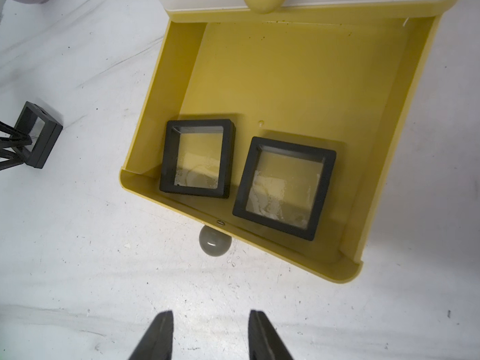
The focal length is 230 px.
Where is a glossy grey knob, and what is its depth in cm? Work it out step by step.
Position in the image: (215, 241)
Opposite edges: (199, 236), (228, 249)
Apparent span = √((228 − 199)² + (249 − 236)²) = 32 px
Real span ≈ 2.7 cm
Depth = focal length × real span ÷ apparent span = 230 × 2.7 ÷ 32 = 19.4 cm
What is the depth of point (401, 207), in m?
0.18
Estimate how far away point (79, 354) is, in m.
0.27
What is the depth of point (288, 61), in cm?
22.0
